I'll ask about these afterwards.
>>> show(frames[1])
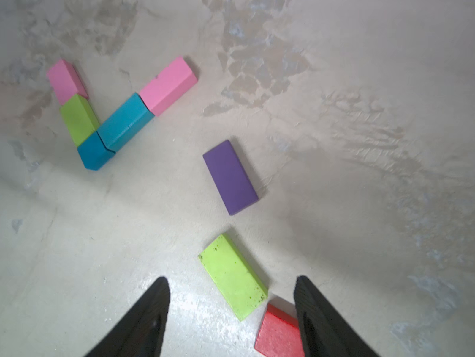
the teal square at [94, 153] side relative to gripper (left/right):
left
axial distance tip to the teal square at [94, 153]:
145 millimeters
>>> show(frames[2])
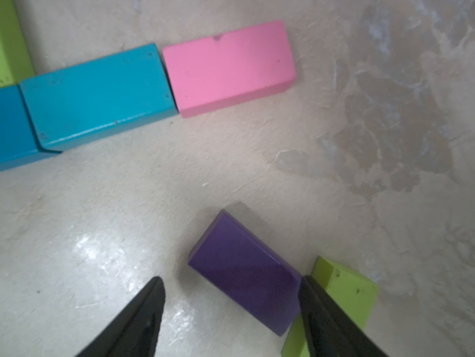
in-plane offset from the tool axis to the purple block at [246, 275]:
right: 7 millimeters, up: 2 millimeters
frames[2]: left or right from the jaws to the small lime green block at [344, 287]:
right
